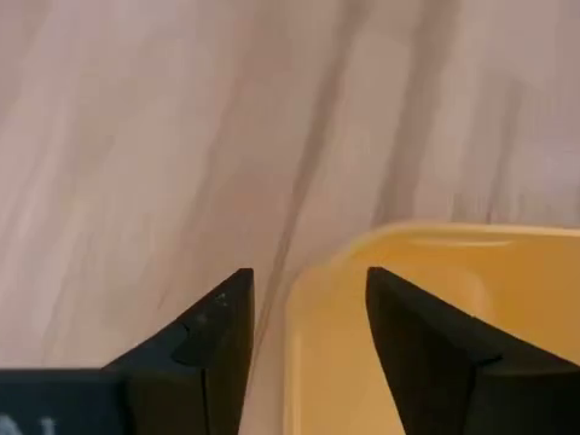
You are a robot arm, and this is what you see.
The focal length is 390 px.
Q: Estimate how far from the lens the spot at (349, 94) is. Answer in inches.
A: approx. 8.6 in
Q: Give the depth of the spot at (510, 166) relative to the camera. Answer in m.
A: approx. 0.241 m
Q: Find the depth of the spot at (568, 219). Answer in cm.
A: approx. 24.8 cm
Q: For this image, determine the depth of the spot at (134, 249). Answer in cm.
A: approx. 18.2 cm
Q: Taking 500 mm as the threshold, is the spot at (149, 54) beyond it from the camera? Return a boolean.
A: false
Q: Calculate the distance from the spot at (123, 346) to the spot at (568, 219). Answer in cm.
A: approx. 26.7 cm
